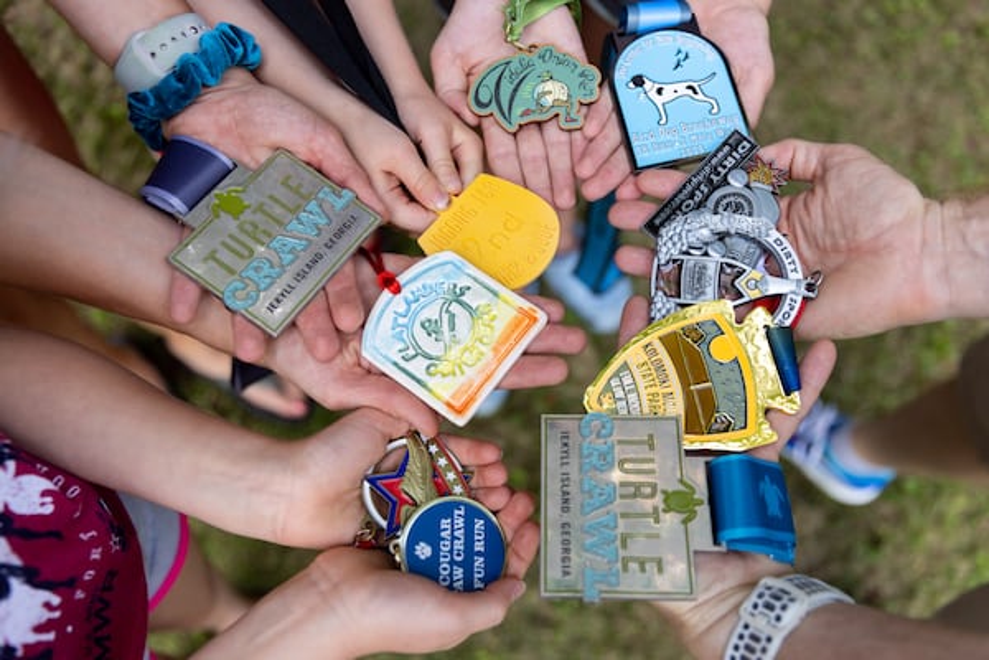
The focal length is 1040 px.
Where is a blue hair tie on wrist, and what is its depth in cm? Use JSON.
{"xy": [190, 80], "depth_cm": 58.2}
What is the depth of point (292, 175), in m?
0.580
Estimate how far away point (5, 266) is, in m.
0.544
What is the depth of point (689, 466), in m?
0.547
